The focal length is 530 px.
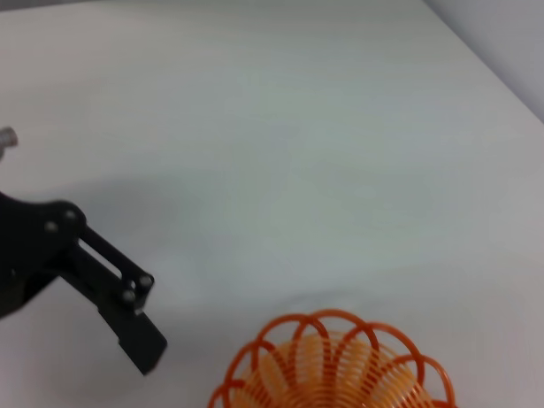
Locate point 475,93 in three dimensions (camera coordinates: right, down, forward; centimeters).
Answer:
(18.9, -10.3, 50.0)

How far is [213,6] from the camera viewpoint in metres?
0.599

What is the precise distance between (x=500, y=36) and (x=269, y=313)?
0.355m

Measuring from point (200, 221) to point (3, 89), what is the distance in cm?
24.0

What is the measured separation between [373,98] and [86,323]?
31.2 cm

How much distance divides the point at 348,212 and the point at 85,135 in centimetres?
22.4

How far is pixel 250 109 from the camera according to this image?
1.558 feet

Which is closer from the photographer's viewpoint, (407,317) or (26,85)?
(407,317)

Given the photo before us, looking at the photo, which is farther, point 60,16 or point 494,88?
point 60,16

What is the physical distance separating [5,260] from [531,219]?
349 mm

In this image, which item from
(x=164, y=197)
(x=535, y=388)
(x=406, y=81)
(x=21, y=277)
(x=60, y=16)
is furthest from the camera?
(x=60, y=16)

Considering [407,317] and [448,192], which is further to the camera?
[448,192]

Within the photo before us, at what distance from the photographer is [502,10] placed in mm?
494

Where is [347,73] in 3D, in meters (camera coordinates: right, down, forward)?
(0.072, -0.125, 0.517)

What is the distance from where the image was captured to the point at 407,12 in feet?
1.969

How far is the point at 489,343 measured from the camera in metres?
0.325

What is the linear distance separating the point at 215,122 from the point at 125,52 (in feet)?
0.463

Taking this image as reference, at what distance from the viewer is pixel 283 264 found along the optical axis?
0.361 m

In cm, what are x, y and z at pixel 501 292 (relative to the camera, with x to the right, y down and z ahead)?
(15.0, 5.8, 35.0)

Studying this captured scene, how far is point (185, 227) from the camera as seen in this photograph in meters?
0.380

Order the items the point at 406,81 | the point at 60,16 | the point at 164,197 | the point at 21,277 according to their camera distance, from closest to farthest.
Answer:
the point at 21,277 < the point at 164,197 < the point at 406,81 < the point at 60,16

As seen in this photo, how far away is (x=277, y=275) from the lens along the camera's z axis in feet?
1.163

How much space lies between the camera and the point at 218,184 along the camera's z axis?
0.411 metres
